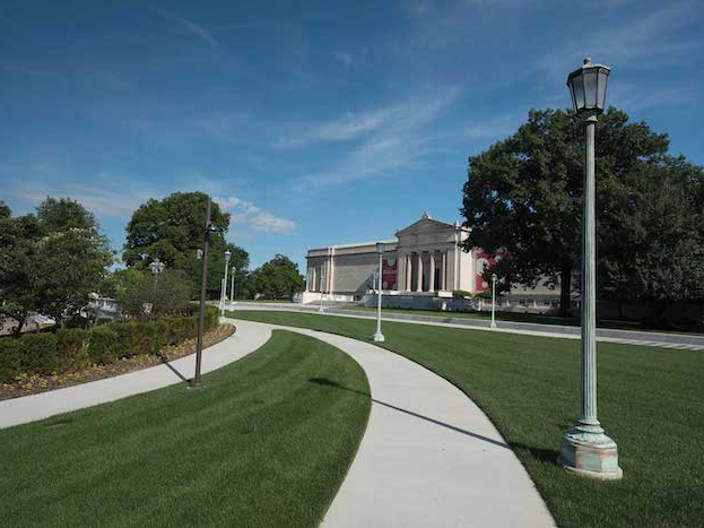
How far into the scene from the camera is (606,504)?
14.8 feet

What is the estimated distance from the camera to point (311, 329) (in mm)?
24455

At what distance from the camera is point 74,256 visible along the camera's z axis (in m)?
17.0

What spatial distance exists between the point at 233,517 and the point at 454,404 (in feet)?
17.5

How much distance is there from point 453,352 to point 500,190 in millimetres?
27299

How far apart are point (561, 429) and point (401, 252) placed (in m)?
73.6

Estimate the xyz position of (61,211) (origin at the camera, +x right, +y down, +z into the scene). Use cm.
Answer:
(-3689, -659, 5848)

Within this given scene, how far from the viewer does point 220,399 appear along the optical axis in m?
8.65

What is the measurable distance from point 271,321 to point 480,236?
20.3 m

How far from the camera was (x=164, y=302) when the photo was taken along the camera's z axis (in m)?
21.8

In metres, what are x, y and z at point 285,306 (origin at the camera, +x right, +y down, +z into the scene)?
(-7.87, 5.07, 55.13)

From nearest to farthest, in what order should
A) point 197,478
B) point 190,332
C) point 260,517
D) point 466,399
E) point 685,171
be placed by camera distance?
1. point 260,517
2. point 197,478
3. point 466,399
4. point 190,332
5. point 685,171

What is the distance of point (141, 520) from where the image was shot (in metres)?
3.98

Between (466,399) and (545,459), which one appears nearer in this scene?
(545,459)

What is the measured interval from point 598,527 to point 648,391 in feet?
24.5

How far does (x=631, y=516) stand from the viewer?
4.28 m

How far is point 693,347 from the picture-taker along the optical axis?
67.7 ft

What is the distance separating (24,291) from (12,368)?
639 centimetres

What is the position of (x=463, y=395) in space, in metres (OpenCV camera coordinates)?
(2.19, 2.57, 9.31)

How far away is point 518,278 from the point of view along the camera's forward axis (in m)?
43.3

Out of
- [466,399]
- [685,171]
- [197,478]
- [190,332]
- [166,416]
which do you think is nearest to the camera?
[197,478]

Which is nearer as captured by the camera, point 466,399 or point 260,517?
point 260,517

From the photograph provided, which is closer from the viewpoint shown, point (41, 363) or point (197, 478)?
point (197, 478)
